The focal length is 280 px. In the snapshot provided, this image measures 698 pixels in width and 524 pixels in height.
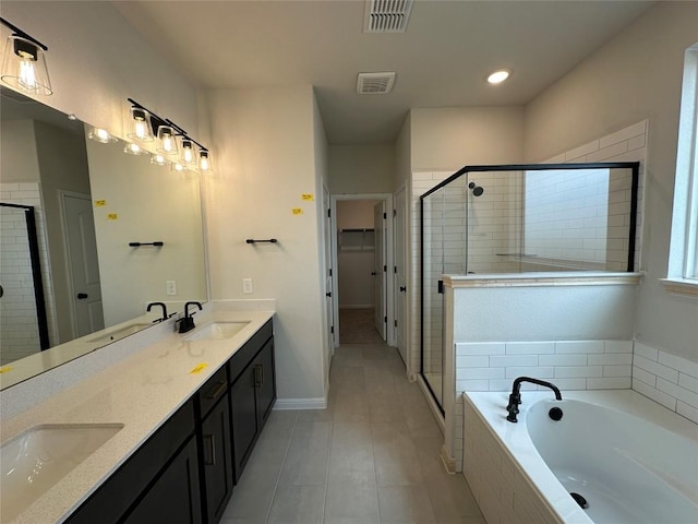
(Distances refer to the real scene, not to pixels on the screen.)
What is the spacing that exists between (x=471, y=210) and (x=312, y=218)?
134cm

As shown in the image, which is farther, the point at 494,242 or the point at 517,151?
the point at 517,151

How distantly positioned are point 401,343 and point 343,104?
278 centimetres

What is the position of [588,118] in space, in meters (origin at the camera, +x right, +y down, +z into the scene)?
(1.75, -1.05, 2.07)

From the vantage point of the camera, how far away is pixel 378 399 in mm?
2680

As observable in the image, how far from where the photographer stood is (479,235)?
2373 mm

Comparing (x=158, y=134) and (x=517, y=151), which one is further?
(x=517, y=151)

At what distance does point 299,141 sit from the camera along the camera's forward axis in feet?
7.66

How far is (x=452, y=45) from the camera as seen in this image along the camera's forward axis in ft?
6.19

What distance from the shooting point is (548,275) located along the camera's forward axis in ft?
5.84

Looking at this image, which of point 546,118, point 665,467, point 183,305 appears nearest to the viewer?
point 665,467

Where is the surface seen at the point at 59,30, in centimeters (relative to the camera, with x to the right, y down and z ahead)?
(-128, -102, 125)

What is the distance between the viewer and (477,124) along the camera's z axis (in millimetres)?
2793

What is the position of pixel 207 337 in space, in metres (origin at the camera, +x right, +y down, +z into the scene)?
(-1.06, 0.57, 2.13)

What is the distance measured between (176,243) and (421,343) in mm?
2455

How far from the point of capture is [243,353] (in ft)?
5.91

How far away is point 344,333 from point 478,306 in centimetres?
312

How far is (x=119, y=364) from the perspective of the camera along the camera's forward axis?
4.88 ft

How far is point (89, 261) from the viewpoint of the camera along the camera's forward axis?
1.37m

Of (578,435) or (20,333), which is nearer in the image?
(20,333)

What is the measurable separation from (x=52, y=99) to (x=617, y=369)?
329cm

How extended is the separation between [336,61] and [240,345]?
2041mm

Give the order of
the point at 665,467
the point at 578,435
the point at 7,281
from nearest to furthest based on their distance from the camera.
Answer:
the point at 7,281 < the point at 665,467 < the point at 578,435
